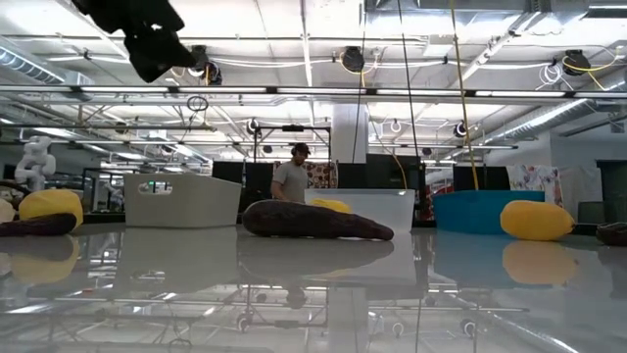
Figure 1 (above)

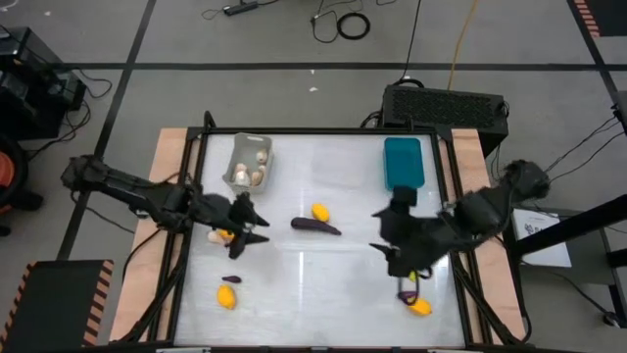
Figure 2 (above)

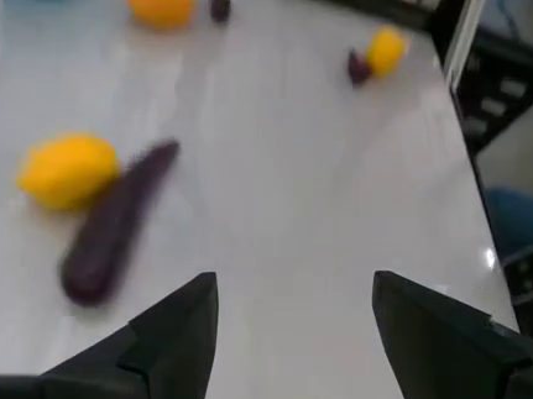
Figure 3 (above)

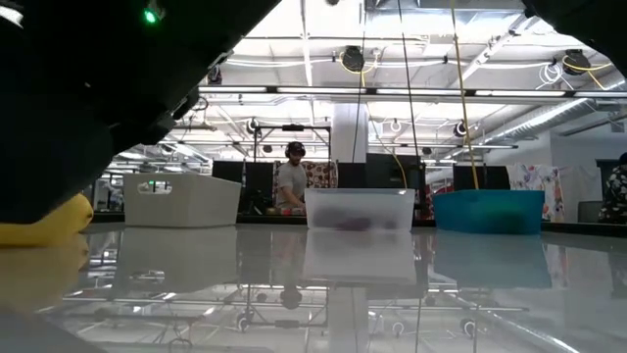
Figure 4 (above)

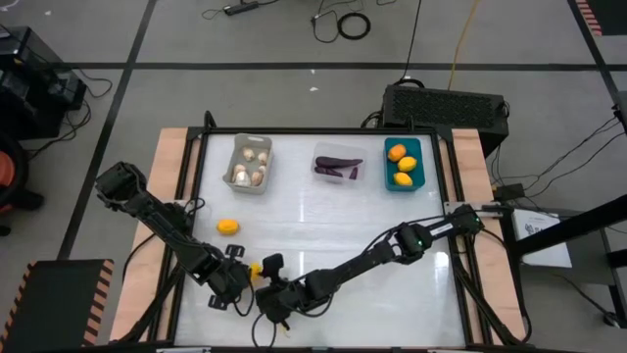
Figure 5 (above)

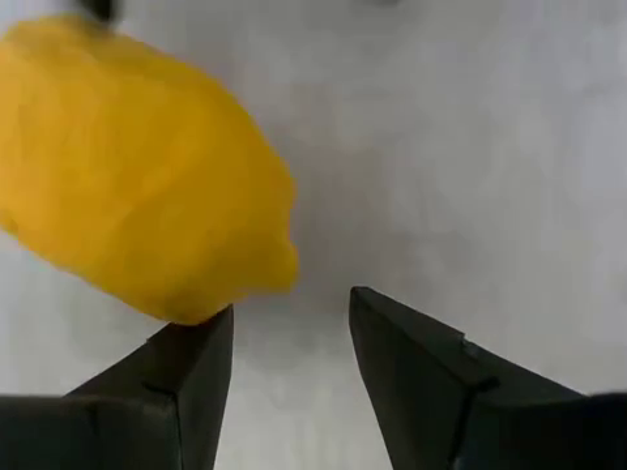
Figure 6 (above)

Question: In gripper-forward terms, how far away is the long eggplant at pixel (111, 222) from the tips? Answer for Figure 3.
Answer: Approx. 5.9 in.

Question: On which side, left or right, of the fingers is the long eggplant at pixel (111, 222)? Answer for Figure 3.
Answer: Left.

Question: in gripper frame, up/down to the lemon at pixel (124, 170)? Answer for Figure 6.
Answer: Up by 1.7 in.

